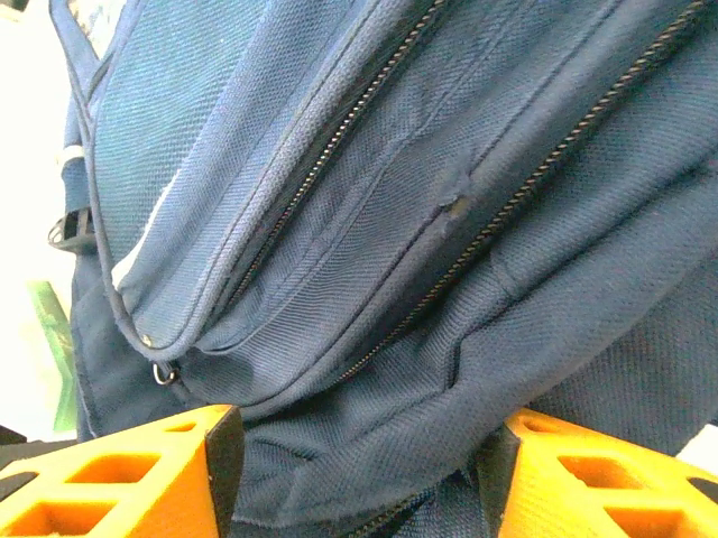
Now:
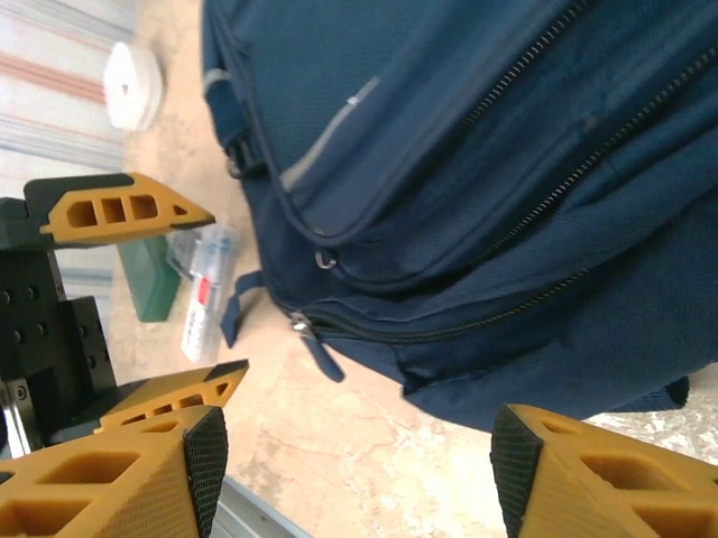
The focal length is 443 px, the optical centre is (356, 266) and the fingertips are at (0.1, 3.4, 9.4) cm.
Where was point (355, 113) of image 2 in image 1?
[178, 191]
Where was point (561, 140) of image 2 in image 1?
[424, 230]
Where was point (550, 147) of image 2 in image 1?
[411, 238]
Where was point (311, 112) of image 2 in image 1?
[145, 193]
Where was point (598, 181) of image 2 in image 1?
[493, 291]
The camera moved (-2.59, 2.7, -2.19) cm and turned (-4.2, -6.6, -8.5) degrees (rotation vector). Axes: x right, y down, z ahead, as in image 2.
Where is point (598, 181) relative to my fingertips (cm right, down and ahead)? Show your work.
Match in image 1: (493, 291)
Lens distortion: small
Without the rotation = (493, 291) rotated by (4.2, 6.6, 8.5) degrees = (547, 284)
Parallax in y = 284 − 181 = 103 px
Pixels from centre = 284 − 266 = 18 px
Depth = (focal length × move down − pixels from centre × move ahead) ÷ parallax = (443 × 2.7 − 18 × (-2.19)) ÷ 103 = (1196.1 − (-39.42)) ÷ 103 = 1235.52 ÷ 103 = 12.0 cm
Right of the camera = (x − centre x) × depth ÷ focal length = (598 − 356) × 12.0 ÷ 443 = 6.6 cm
Down from the camera = (y − centre y) × depth ÷ focal length = (181 − 266) × 12.0 ÷ 443 = -2.3 cm
Offset = (right, down, depth) − fingertips = (6.6, -2.3, 12.0) − (0.1, 3.4, 9.4) = (6.5, -5.7, 2.6) cm
Would closing now pinch that exact spot? no
